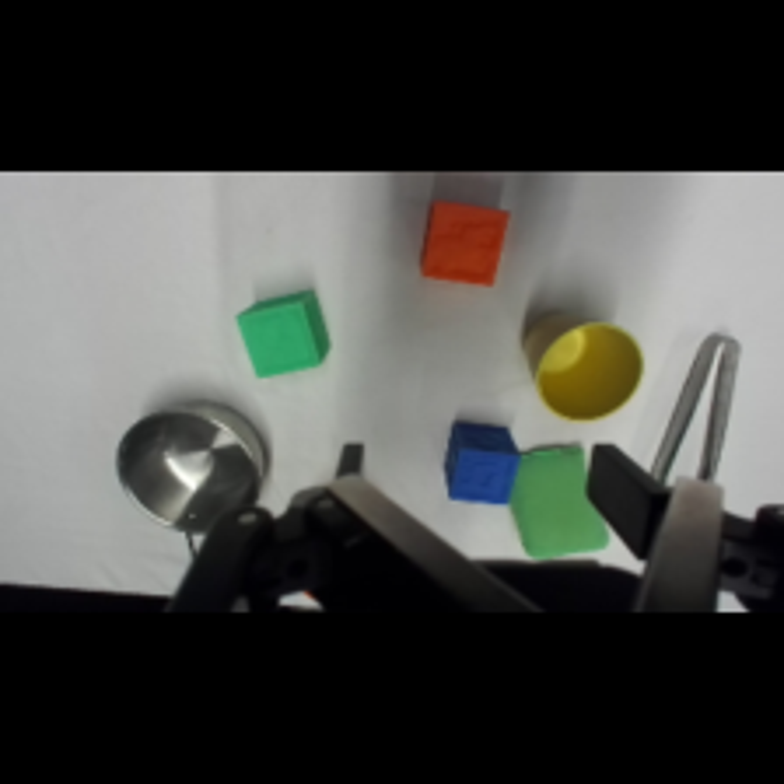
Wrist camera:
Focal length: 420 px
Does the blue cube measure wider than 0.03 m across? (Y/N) Y
